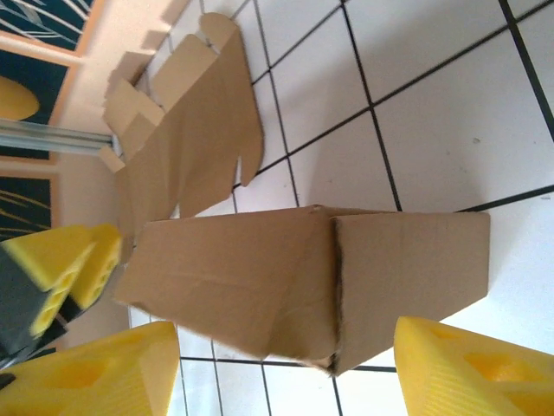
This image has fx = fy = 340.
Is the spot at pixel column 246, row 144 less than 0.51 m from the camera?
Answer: yes
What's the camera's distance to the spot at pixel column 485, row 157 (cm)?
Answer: 21.1 cm
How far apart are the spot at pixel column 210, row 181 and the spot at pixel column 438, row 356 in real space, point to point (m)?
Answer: 0.398 m
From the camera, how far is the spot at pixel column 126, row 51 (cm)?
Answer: 57.0 cm
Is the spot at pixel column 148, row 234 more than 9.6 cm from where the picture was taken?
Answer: yes
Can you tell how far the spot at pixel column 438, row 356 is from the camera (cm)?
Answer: 6.8 cm
